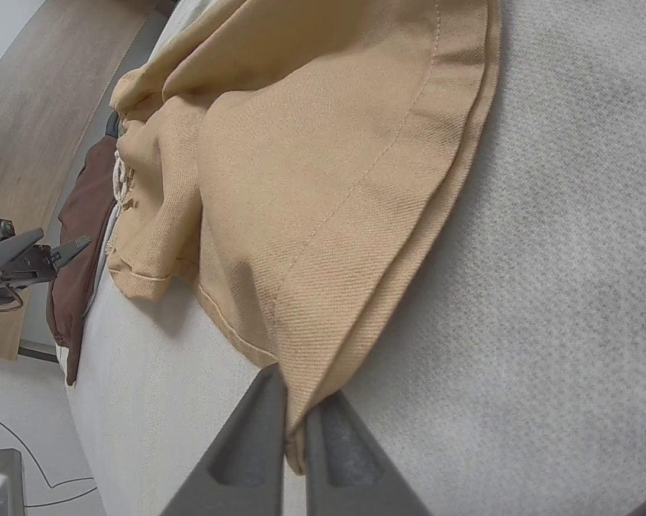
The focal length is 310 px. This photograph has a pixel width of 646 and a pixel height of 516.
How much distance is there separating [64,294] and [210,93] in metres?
0.434

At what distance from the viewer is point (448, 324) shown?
0.243 ft

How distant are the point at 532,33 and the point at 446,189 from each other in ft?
0.186

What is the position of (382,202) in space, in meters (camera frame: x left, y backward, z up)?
(-0.015, -0.077, 0.014)

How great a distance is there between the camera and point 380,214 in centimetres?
7.6

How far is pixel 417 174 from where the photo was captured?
0.252 ft

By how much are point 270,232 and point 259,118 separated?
0.061 m

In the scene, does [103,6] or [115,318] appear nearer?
[115,318]

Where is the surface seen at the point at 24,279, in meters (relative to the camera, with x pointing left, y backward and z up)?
(0.345, -0.263, -0.040)

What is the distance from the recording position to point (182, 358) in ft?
0.533

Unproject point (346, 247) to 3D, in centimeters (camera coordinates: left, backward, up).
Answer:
(-0.6, -7.5, 0.3)

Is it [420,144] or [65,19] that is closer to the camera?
[420,144]

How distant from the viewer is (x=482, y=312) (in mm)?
69

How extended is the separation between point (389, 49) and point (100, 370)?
0.382 m

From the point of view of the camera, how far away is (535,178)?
65 millimetres

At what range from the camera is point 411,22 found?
87 millimetres

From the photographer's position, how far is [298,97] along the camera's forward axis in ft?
0.369

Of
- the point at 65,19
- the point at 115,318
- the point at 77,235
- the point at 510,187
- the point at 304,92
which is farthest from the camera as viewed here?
the point at 65,19

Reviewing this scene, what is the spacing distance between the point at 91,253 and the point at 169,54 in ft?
1.094

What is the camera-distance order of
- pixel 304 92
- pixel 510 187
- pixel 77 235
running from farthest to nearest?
pixel 77 235 > pixel 304 92 > pixel 510 187

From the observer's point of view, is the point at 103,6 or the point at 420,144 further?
the point at 103,6

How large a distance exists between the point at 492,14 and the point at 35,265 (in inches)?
18.54

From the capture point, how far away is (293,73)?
0.125 meters
